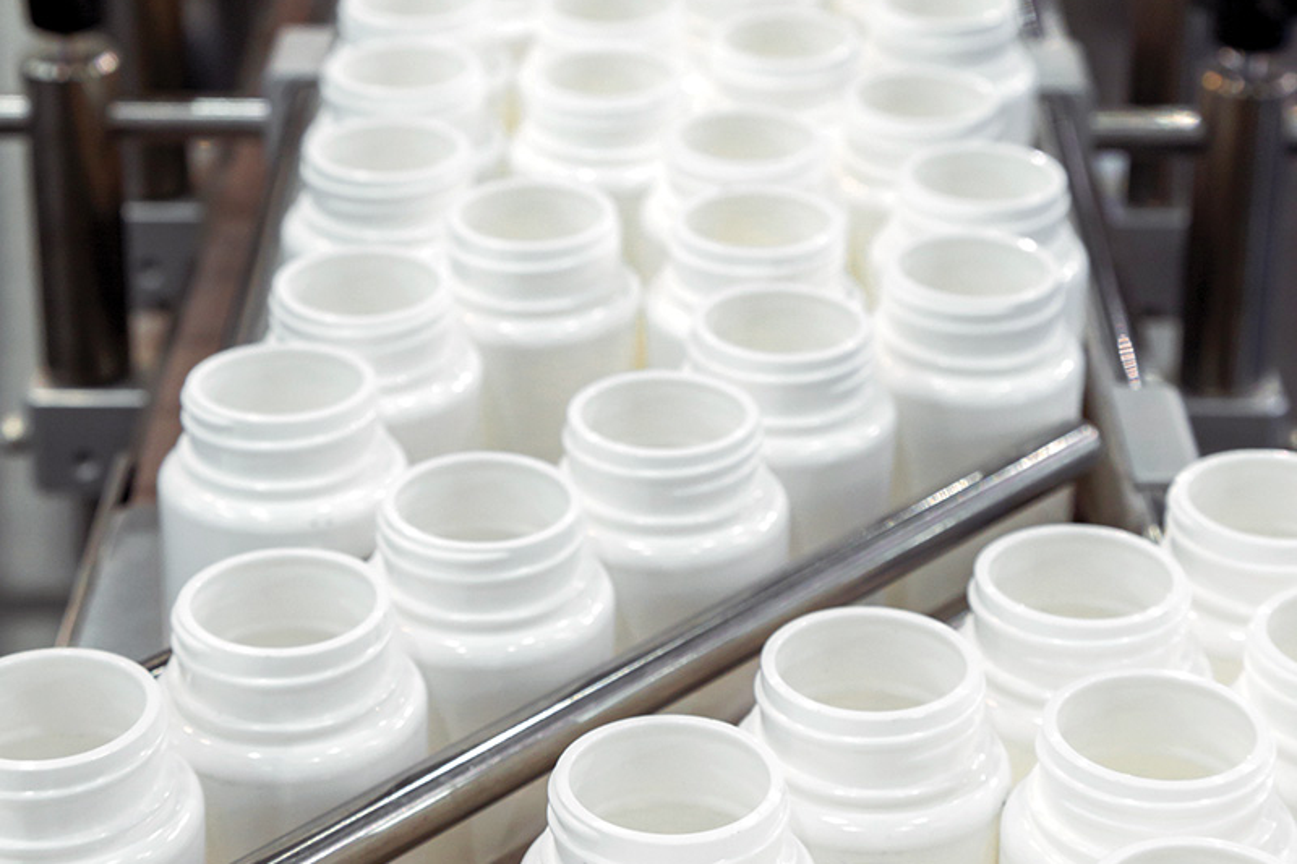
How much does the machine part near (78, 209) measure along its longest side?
~4.1 inches
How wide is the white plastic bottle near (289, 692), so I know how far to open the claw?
~1.8 inches
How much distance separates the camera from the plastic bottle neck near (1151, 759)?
~19.0 inches
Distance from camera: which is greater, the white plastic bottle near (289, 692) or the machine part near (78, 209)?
the machine part
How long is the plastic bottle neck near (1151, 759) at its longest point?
~1.6 inches
